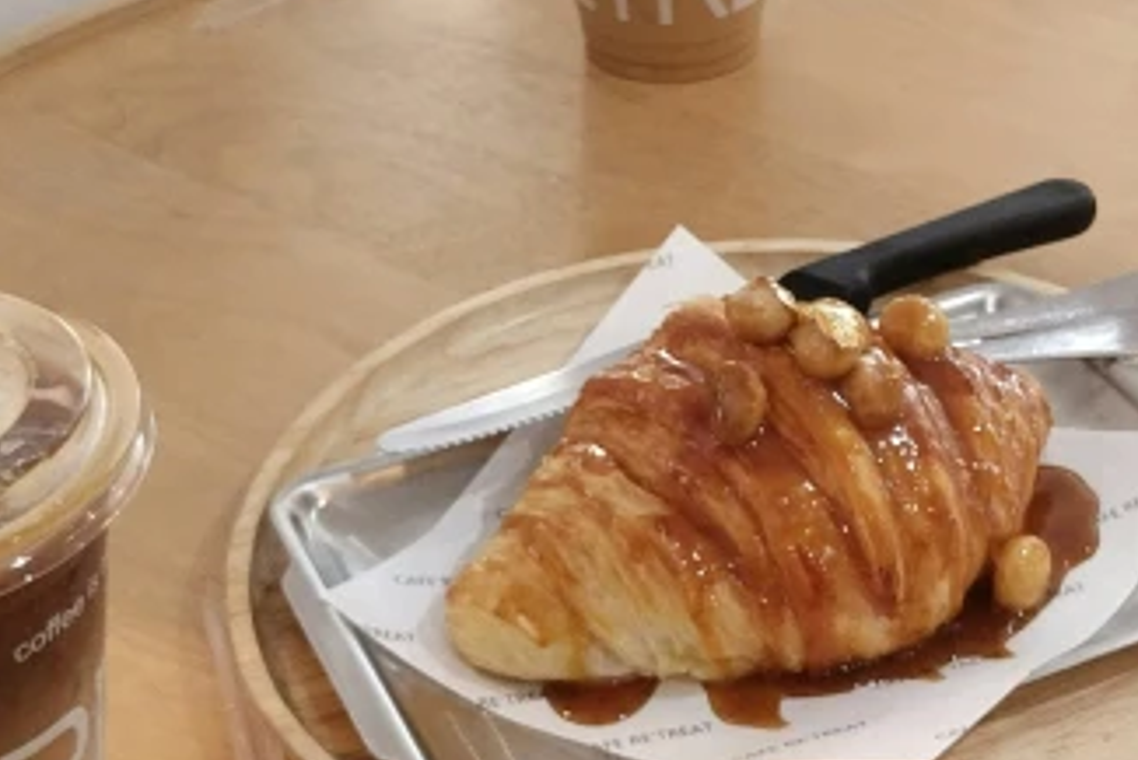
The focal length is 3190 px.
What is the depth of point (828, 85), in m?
0.917
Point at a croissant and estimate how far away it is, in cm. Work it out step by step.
Pixel: (758, 502)
Edge pixels: (449, 607), (1052, 411)
Apparent span = sqrt((1052 - 449)**2 + (607 - 411)**2) = 634 px
Real span ~ 13.1 cm
Depth = focal length * real span / apparent span = 3190 * 13.1 / 634 = 65.9 cm
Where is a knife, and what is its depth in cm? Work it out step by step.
Pixel: (817, 278)
Edge pixels: (383, 446), (1090, 194)
Apparent span = sqrt((1090 - 383)**2 + (446 - 194)**2) = 751 px
Real span ~ 18.8 cm
Depth = focal length * real span / apparent span = 3190 * 18.8 / 751 = 79.9 cm
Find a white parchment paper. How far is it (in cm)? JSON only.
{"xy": [828, 716], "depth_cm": 65.7}
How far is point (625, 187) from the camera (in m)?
0.865
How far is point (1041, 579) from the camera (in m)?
0.678
